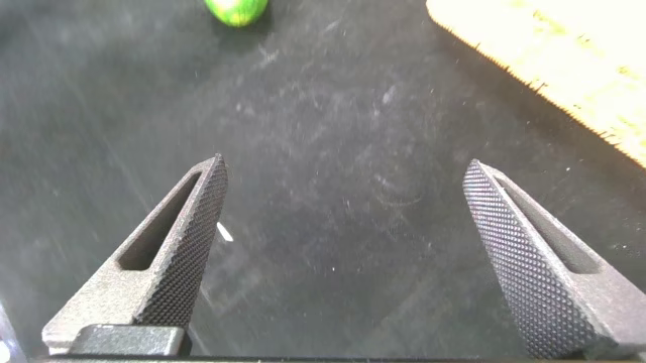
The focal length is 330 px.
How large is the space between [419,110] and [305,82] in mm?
106

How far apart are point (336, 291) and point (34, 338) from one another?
255 mm

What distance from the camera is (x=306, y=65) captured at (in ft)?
1.01

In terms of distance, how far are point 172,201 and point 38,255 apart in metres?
0.28

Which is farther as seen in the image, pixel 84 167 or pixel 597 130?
pixel 84 167

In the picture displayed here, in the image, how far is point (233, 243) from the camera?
268 millimetres

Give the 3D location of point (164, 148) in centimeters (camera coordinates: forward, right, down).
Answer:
(30.3, -14.5, -3.3)

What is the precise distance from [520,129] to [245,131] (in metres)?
0.23

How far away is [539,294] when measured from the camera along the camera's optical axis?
8.7 centimetres

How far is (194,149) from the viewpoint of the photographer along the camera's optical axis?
0.30m

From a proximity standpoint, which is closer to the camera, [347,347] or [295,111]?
[347,347]

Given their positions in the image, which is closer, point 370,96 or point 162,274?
point 162,274

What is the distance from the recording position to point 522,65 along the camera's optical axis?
0.859 ft

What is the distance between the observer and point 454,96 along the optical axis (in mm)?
278

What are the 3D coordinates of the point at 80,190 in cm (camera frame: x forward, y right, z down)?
(30.3, -22.5, 0.5)

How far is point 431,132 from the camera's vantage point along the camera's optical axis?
27.2 cm

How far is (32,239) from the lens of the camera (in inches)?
11.64
